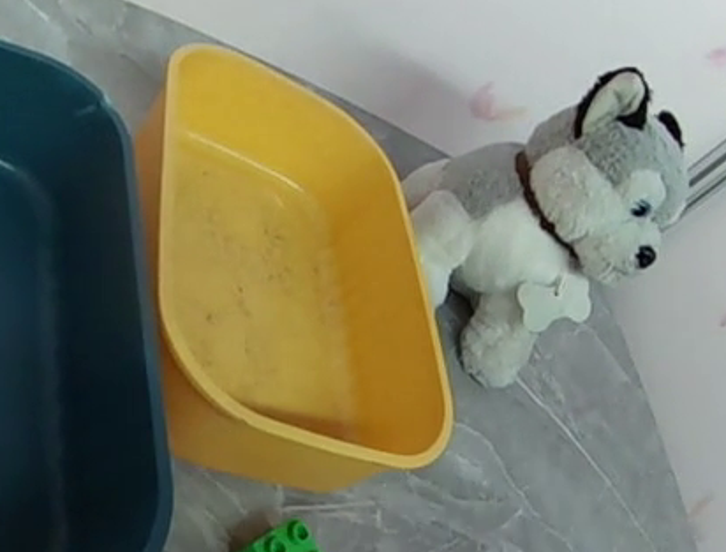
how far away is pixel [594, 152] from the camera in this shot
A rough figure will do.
About 42 cm.
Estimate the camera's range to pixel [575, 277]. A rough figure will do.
About 48 cm.
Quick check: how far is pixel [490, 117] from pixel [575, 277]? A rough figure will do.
About 26 cm.
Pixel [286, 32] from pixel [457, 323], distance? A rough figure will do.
About 26 cm.
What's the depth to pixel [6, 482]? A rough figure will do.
About 25 cm.
